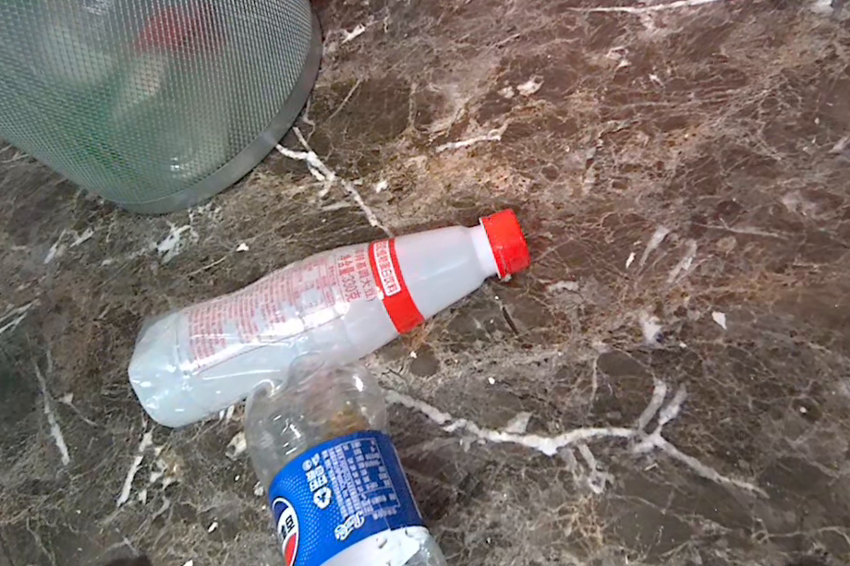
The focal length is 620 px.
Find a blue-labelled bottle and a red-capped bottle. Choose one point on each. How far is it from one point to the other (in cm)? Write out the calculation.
Blue-labelled bottle: at (348, 517), depth: about 24.0 cm
Red-capped bottle: at (309, 309), depth: about 29.8 cm
Difference across the image: about 7.5 cm
Depth difference = 29.8 - 24.0 = 5.8 cm
Straight-line distance = sqrt(difference across the image^2 + depth difference^2) = sqrt(7.5^2 + 5.8^2) = 9.5 cm
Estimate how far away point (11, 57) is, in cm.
31.8
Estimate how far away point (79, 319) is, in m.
0.43
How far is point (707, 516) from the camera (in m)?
0.25
